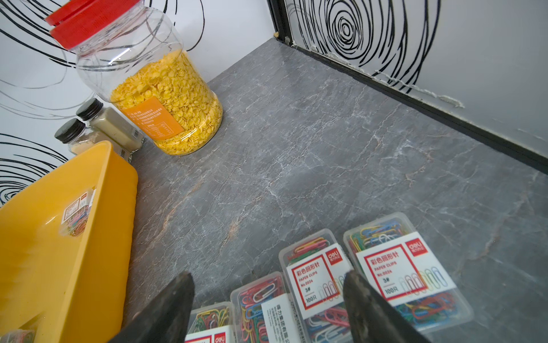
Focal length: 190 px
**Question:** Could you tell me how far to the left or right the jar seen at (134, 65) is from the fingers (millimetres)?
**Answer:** 169 to the left

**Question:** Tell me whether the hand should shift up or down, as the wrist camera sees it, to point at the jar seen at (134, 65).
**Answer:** up

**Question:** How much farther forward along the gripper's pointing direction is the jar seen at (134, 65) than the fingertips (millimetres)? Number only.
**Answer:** 205

